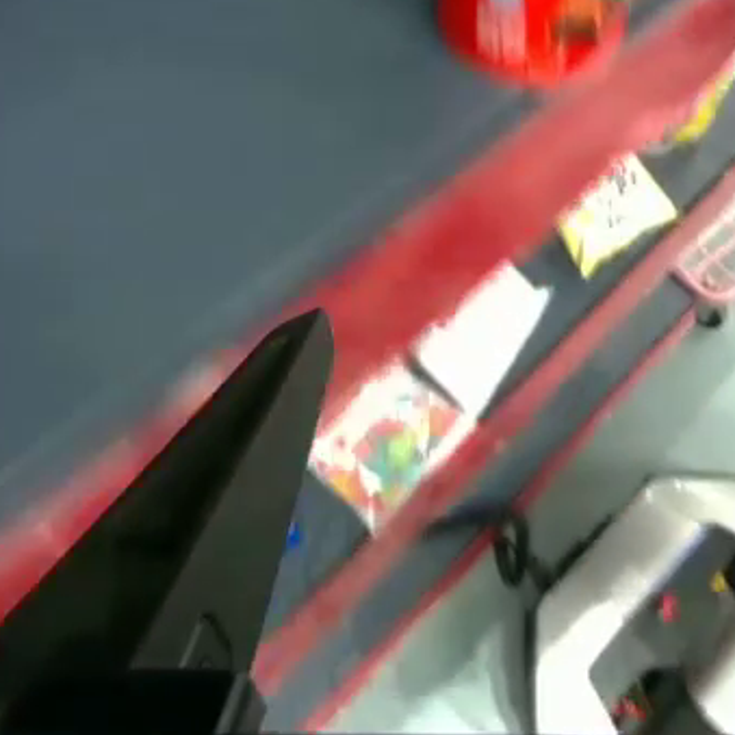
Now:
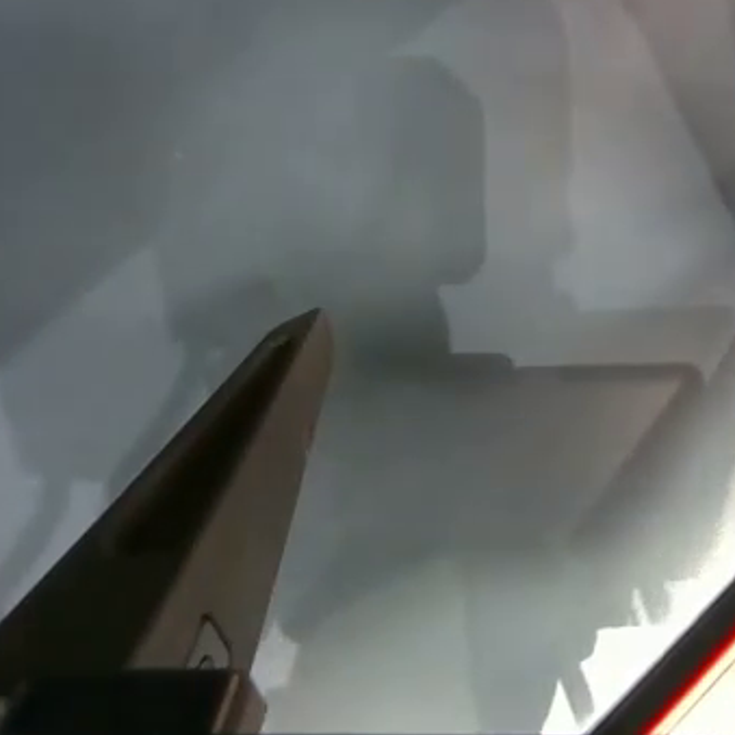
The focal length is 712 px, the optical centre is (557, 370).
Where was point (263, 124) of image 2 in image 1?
out of view
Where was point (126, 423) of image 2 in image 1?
[52, 33]
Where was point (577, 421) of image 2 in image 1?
[365, 50]
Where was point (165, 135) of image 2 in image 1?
out of view
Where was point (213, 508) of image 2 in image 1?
on the gripper
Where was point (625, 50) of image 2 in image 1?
out of view
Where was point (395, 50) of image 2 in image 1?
out of view
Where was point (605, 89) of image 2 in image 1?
out of view
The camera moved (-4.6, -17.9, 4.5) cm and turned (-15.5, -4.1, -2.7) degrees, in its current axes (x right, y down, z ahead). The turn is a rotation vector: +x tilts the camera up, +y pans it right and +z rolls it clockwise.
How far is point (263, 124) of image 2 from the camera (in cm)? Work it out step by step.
In image 1: out of view, so can't triangulate
Estimated depth: about 15.6 cm
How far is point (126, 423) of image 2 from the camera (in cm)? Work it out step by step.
In image 1: (52, 33)
Lens distortion: small
With the camera's turn undone = (52, 33) rotated by (15.5, 4.1, 2.7) degrees = (61, -246)
Parallax in y = -246 - 423 = -669 px
Pixels from centre = -246 - 370 = -616 px
Depth = (focal length * move down - pixels from centre * move ahead) / parallax = (712 * (-17.9) - (-616) * 4.5) / (-669) = (-12744.8 - (-2772)) / (-669) = -9972.8 / (-669) = 14.9 cm
